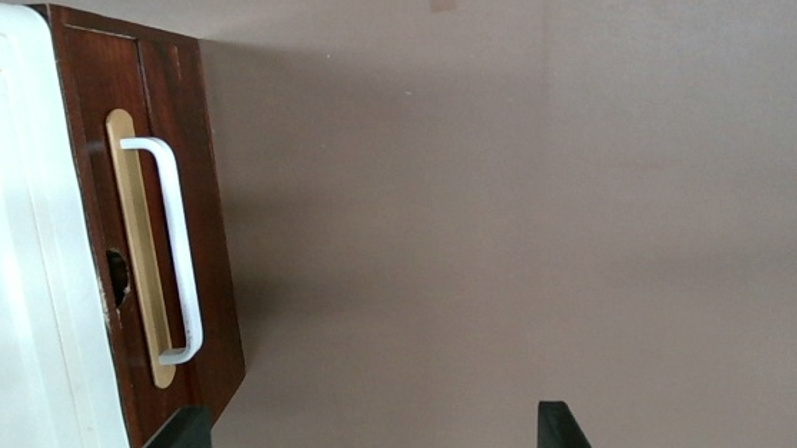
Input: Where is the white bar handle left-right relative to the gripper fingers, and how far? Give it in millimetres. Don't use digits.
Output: One hundred fifty-seven millimetres left.
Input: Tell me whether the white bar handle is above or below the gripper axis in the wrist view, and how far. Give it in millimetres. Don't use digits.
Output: Forty millimetres up.
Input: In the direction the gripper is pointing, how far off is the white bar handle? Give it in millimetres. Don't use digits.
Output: Two hundred thirty-five millimetres.
